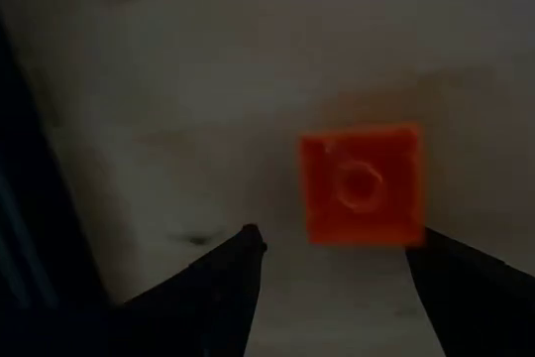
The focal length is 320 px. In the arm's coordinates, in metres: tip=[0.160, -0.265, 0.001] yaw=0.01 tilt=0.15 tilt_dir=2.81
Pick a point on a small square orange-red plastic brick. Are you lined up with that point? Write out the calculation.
Small square orange-red plastic brick: pixel (362, 192)
Where the gripper would land: (338, 231)
Gap right in the image ≈ 0.006 m
Gap up in the image ≈ 0.023 m
Image right, in the arm's axes = (cos(yaw), sin(yaw)) = (cos(0.01), sin(0.01)) = (1.000, 0.010)
Image up, in the arm's axes = (-sin(yaw), cos(yaw)) = (-0.010, 1.000)
Move = gap right × image right + gap up × image up = 0.006 × (1.000, 0.010) + 0.023 × (-0.010, 1.000) = (0.006, 0.023) m
New position = tip + move = (0.160, -0.265) + (0.006, 0.023) = (0.166, -0.242) m
Distance to move = √(0.006² + 0.023²) = 0.024 m
Lined up (within 0.02 m)? 0.024 ≥ 0.02, so no
